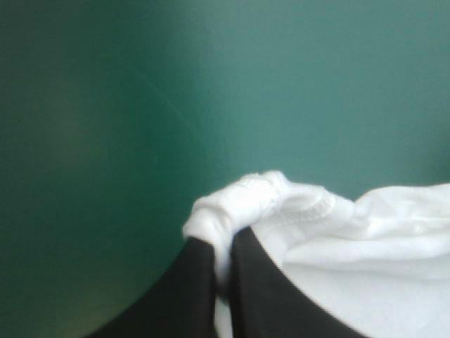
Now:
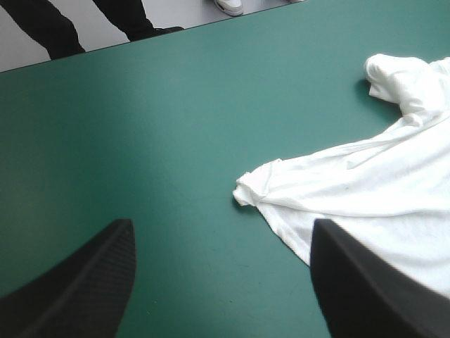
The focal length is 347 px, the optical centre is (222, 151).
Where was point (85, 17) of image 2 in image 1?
out of view
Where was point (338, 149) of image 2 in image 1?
out of view
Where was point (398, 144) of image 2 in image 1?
out of view
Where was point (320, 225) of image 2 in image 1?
on the gripper
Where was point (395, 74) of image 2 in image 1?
out of view
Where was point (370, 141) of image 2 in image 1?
out of view
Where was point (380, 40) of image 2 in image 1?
out of view
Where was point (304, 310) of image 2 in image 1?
out of view
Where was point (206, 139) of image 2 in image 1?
[265, 49]
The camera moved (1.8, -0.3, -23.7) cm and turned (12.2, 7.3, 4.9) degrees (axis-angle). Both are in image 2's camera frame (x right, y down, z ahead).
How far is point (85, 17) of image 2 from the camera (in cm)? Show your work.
Match in image 1: out of view, so can't triangulate
Depth: about 175.2 cm
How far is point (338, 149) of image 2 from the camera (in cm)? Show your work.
Match in image 1: out of view, so can't triangulate
Depth: about 49.9 cm
